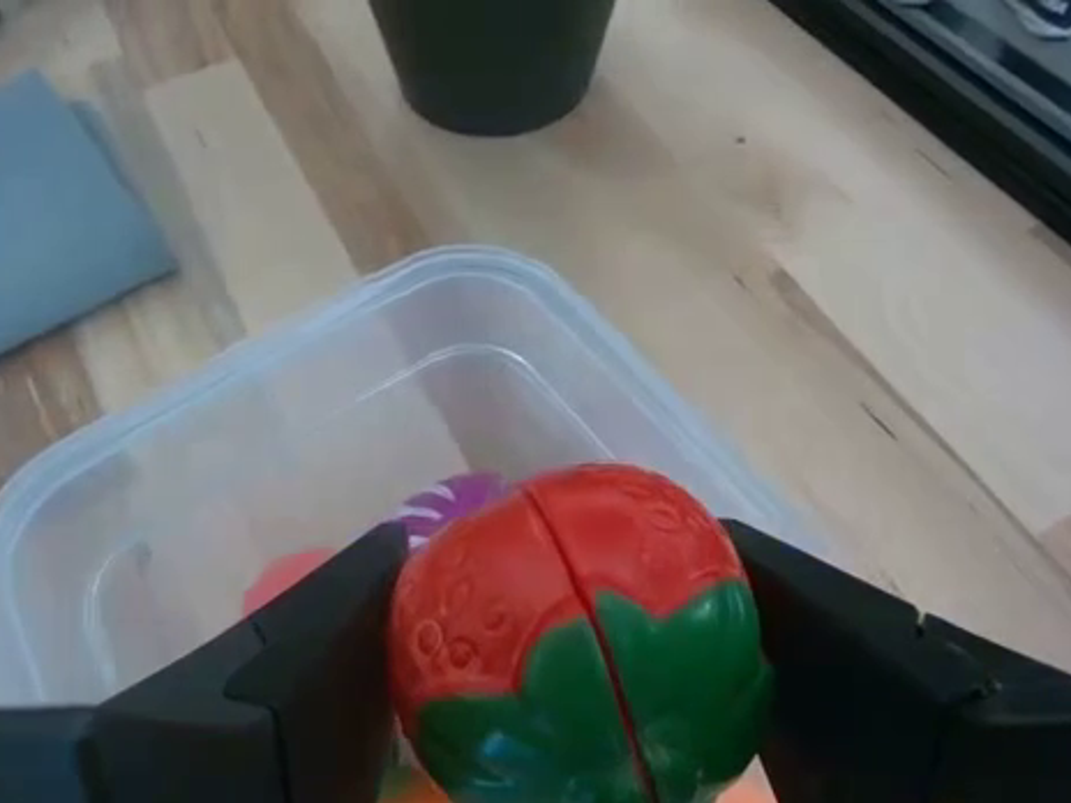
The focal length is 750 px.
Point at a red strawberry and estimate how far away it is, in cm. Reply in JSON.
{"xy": [575, 628], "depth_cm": 7.4}
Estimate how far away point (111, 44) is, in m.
0.339
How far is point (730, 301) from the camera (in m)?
0.256
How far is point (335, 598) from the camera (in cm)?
7.9
